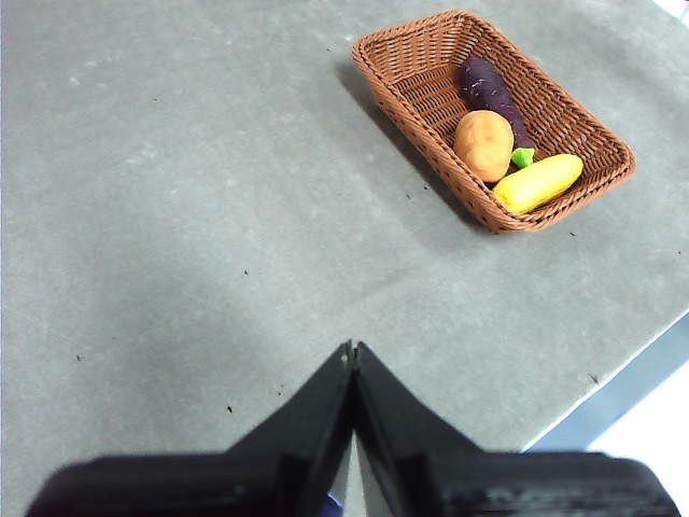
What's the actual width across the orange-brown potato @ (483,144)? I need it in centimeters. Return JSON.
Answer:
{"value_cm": 5.8}
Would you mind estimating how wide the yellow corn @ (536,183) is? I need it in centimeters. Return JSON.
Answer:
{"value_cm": 4.1}
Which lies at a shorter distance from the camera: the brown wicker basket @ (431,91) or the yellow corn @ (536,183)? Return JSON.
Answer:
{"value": "yellow corn"}
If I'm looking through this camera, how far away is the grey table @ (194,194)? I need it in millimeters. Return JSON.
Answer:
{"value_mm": 478}
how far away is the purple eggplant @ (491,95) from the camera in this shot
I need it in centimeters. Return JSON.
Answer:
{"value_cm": 54.9}
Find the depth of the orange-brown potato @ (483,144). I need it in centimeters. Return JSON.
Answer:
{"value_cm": 47.8}
